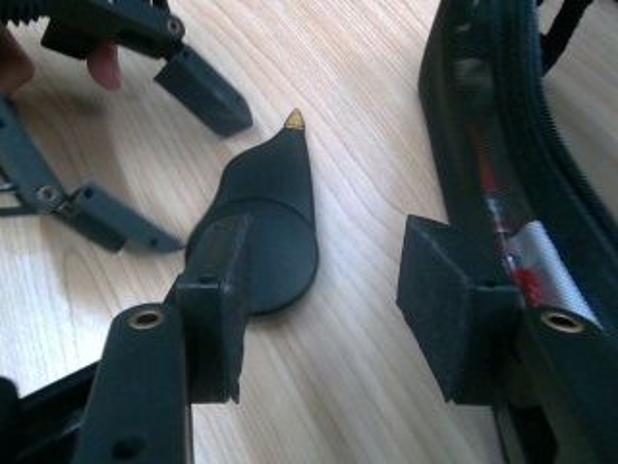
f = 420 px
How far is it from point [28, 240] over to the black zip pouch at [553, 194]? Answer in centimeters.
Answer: Around 18.1 cm
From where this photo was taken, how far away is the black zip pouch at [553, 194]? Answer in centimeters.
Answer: Around 9.9 cm
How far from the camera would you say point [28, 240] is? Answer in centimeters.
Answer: Around 16.2 cm
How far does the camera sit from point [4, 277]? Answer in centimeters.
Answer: Around 15.4 cm
